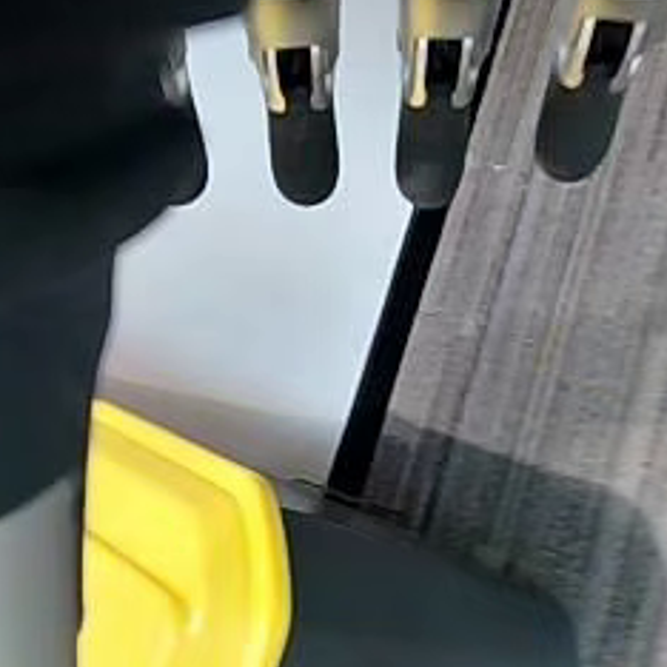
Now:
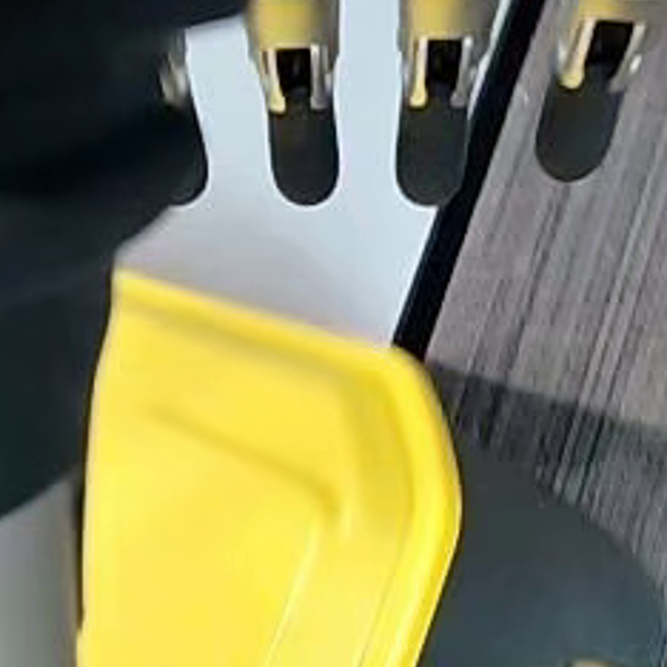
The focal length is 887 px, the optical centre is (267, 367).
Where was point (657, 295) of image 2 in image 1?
[580, 354]
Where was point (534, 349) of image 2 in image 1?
[477, 404]
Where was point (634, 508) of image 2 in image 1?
[557, 555]
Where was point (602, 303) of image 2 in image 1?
[530, 362]
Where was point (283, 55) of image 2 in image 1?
on the gripper
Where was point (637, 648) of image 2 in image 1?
out of view
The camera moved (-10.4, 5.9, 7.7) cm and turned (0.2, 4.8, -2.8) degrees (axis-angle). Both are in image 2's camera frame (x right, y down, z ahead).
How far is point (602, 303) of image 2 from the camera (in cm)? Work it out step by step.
Match in image 1: (530, 362)
Lens distortion: small
With the camera's turn undone = (530, 362) rotated by (-0.2, -4.8, 2.8) degrees = (451, 376)
Shift in x = 451 − 602 = -151 px
Pixels from centre = 451 − 267 = 184 px
Depth = (focal length × move right − pixels from centre × move ahead) ÷ shift = (887 × (-10.4) − 184 × 7.7) ÷ (-151) = (-9224.8 − 1416.8) ÷ (-151) = -10641.6 ÷ (-151) = 70.5 cm
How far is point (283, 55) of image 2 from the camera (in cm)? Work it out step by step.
Match in image 1: it moves with the camera, so can't triangulate
Estimated depth ≈ 16.2 cm
